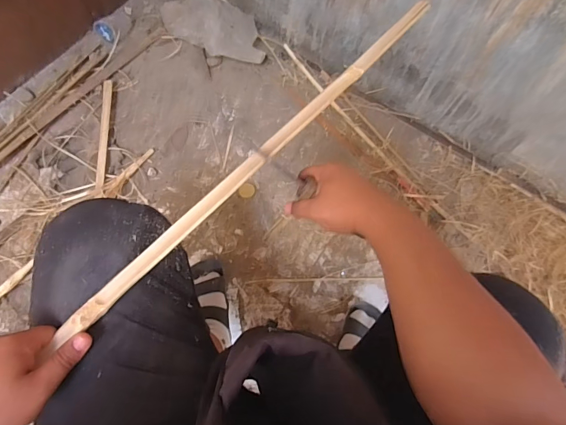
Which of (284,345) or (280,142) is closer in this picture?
(284,345)

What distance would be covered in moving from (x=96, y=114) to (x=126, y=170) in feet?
0.617

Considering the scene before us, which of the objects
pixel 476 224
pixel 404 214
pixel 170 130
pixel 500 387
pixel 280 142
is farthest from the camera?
pixel 170 130

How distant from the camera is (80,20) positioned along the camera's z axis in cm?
100.4

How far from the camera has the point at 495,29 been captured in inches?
28.37

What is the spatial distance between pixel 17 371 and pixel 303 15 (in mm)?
950

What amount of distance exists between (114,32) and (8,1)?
0.239 m

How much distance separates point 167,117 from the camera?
955mm

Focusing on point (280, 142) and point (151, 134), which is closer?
point (280, 142)

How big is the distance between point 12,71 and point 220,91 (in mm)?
539

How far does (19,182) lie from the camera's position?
2.792 ft

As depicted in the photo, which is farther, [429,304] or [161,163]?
[161,163]

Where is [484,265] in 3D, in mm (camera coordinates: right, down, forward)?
(451, 120, 849)

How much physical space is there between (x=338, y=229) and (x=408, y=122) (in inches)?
26.65

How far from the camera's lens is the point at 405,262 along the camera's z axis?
0.364 m

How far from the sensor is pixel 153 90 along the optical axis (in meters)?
0.974

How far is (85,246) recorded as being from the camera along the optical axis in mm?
391

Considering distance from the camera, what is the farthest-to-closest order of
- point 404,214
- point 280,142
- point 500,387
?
point 280,142 > point 404,214 > point 500,387

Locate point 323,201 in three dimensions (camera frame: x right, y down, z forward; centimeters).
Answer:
(4.6, -1.2, 42.7)

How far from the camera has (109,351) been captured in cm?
36.9

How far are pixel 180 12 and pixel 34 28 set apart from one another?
0.379 meters

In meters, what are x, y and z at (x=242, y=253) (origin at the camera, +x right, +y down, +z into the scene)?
(-0.094, 0.094, 0.834)

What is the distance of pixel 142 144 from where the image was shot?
0.924 metres
